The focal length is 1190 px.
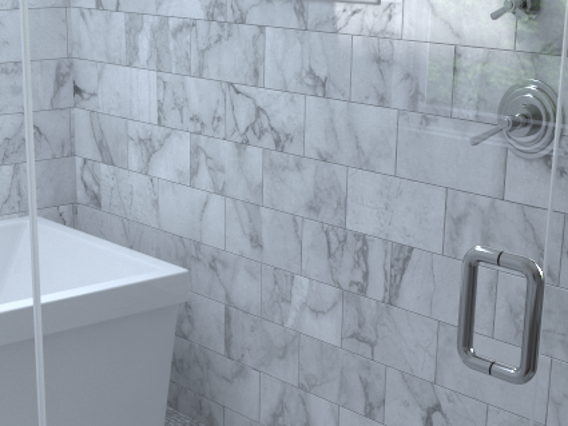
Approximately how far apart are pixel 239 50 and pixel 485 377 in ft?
5.52

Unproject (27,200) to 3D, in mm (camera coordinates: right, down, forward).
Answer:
(-1090, -52, 4995)

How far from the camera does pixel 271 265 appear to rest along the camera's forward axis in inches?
173

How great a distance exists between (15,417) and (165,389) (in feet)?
1.81

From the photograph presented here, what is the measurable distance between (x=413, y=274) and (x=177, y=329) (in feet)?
3.24

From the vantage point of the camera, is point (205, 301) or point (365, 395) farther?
point (205, 301)

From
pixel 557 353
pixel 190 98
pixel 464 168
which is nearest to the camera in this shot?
pixel 557 353

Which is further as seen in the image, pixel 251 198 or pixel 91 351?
pixel 251 198

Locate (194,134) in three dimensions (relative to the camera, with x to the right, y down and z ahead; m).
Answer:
(-0.36, -0.32, 4.78)

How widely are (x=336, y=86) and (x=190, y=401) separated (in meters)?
1.32

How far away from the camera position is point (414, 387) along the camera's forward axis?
13.1 ft

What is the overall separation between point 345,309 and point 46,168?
1610mm

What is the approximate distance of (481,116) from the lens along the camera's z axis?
14.3 ft

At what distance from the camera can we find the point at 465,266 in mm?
3338

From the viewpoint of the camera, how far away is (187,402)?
445 centimetres

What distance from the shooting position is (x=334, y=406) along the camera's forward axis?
409cm

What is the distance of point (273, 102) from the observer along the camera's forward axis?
464cm

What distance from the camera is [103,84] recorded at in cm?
513

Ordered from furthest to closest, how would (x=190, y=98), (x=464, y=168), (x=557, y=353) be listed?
(x=190, y=98), (x=464, y=168), (x=557, y=353)

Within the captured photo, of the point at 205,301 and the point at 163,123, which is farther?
the point at 163,123

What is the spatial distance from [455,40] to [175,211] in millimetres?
1259

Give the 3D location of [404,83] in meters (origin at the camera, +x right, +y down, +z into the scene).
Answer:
(0.44, -0.48, 4.46)

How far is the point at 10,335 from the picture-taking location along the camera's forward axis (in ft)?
13.3
